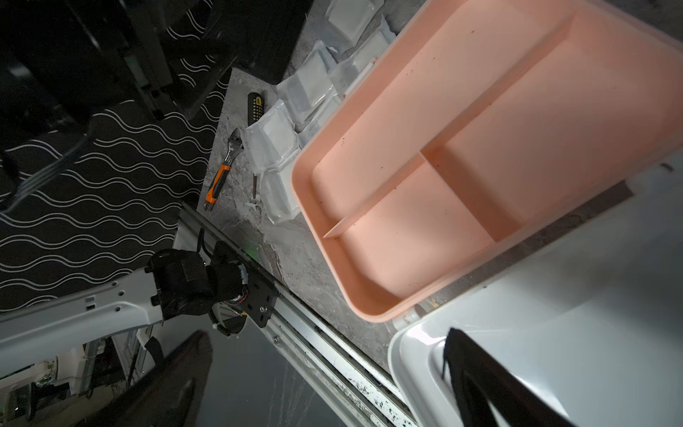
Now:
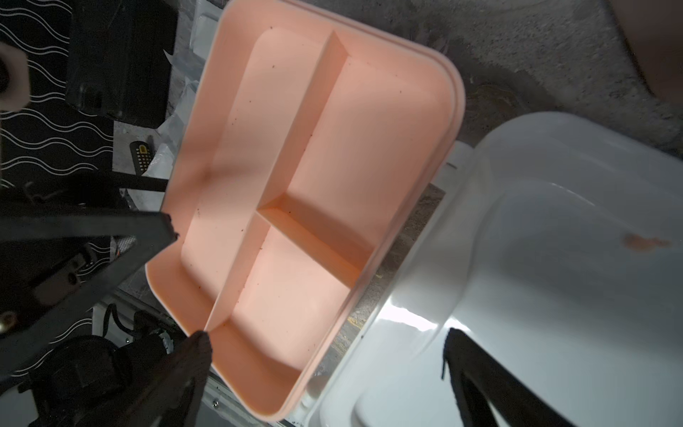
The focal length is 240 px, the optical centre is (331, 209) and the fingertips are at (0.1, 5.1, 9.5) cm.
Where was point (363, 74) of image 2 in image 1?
[572, 60]
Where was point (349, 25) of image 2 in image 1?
[602, 7]
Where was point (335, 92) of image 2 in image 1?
[533, 71]
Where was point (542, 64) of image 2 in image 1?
out of view
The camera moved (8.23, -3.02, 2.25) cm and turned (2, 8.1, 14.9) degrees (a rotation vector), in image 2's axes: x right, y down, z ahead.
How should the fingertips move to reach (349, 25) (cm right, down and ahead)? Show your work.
Match in image 1: (602, 7)
Lens distortion: small
Corrected for the turn = (602, 7) rotated by (-2, -8.1, -14.9) degrees = (481, -7)
Shift in x = 481 - 349 = 132 px
Pixels from centre = 481 - 331 = 150 px
Depth = (focal length * move right - pixels from centre * move ahead) / shift = (240 * 8.23 - 150 * 2.25) / 132 = (1975.2 - 337.5) / 132 = 1637.7 / 132 = 12.4 cm
Right of the camera: about 1.0 cm
Down from the camera: about -8.9 cm
Offset = (right, down, depth) - fingertips = (1.0, -8.9, 12.4) - (0.1, 5.1, 9.5) = (0.9, -14.0, 2.9) cm
Between the fingers? no
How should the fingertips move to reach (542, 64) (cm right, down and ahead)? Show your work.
Match in image 1: out of view, so can't triangulate
Depth: about 19.0 cm
Right of the camera: about 16.9 cm
Down from the camera: about -10.8 cm
Offset = (right, down, depth) - fingertips = (16.9, -10.8, 19.0) - (0.1, 5.1, 9.5) = (16.8, -15.9, 9.5) cm
Between the fingers? no
